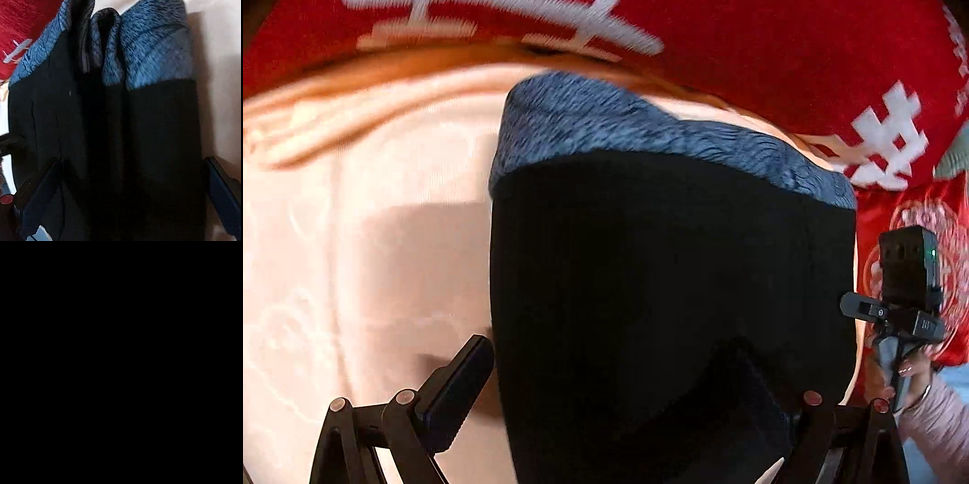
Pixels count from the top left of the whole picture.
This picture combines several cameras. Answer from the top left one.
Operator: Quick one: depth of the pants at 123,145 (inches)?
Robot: Maybe 3.9 in.
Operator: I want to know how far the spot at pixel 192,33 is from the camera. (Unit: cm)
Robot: Its depth is about 11.2 cm.
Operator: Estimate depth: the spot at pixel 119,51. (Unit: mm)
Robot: Looks like 99 mm.
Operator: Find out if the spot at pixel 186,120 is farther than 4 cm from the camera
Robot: yes
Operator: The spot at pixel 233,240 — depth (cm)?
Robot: 9.0 cm.
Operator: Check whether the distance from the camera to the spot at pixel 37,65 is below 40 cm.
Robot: yes
